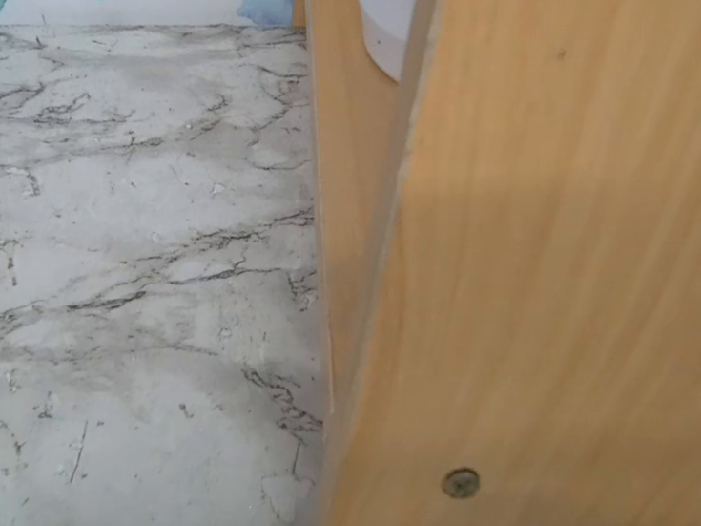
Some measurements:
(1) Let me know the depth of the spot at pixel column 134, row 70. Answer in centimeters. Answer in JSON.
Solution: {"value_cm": 37.0}
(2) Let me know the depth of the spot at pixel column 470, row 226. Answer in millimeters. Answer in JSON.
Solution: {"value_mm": 102}
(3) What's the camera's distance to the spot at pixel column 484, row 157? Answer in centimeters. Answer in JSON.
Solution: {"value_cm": 9.6}
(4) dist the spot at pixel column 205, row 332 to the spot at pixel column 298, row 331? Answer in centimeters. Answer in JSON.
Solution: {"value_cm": 3.7}
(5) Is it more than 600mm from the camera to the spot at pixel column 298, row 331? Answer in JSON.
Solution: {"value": false}
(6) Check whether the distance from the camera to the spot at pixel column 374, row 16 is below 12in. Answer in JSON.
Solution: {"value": true}
